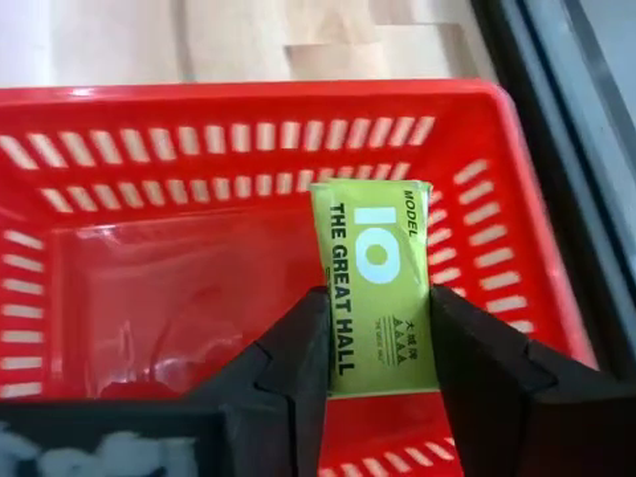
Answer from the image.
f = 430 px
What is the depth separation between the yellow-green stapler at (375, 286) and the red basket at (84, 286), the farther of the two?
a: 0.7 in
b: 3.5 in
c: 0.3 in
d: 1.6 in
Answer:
d
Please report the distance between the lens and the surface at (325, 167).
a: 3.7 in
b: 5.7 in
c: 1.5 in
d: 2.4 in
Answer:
b
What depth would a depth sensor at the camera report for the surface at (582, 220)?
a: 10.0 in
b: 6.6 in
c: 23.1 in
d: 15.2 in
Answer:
b
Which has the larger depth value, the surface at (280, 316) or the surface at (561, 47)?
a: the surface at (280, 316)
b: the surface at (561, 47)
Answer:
b
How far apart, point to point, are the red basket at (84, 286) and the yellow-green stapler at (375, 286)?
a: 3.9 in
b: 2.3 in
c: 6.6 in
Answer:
a
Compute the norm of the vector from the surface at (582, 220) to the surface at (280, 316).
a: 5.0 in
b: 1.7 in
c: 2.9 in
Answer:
a
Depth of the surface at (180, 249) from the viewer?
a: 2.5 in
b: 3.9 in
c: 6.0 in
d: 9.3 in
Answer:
c
